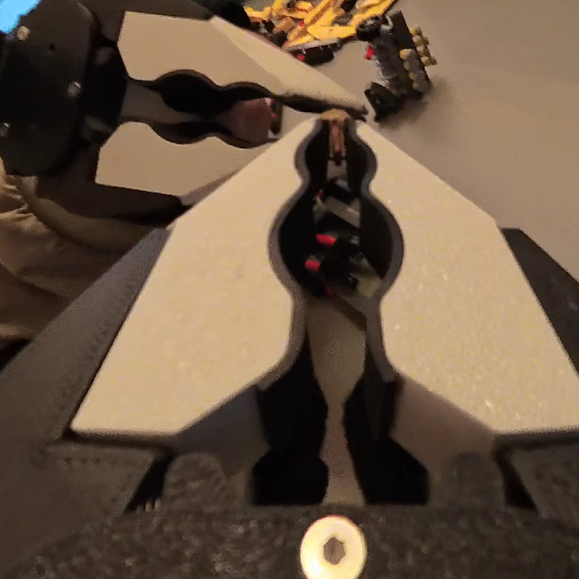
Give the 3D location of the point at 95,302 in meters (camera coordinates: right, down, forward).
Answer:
(-0.028, 0.000, 0.087)

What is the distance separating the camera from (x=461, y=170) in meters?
0.27

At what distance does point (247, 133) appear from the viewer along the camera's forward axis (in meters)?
0.25

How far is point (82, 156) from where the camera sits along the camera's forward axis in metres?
0.21

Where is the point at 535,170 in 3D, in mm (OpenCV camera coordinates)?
(123, -60, 248)

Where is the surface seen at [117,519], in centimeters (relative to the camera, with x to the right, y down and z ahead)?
(-1.6, 2.1, 6.0)

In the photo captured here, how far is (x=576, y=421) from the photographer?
66 mm

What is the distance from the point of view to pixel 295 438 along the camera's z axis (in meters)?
0.25

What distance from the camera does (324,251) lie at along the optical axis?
28.5 centimetres

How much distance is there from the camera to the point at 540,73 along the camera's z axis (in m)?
0.28

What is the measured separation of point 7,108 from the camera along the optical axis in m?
0.22

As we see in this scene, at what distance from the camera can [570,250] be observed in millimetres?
218
